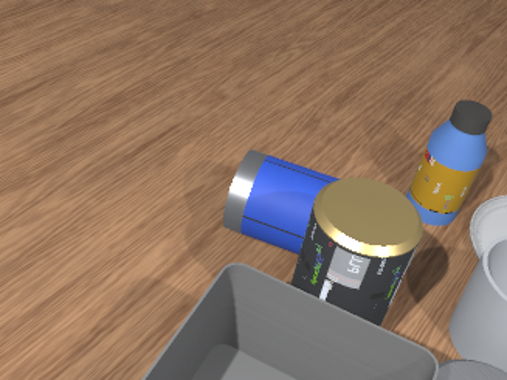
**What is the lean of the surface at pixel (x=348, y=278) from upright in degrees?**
0 degrees

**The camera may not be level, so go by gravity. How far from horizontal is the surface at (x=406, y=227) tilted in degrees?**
1 degree

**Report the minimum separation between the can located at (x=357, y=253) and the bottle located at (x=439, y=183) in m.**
0.13 metres

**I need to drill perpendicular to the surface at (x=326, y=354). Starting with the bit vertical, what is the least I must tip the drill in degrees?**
90 degrees

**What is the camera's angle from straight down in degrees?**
49 degrees

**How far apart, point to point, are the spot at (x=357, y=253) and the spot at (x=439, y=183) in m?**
0.20 metres

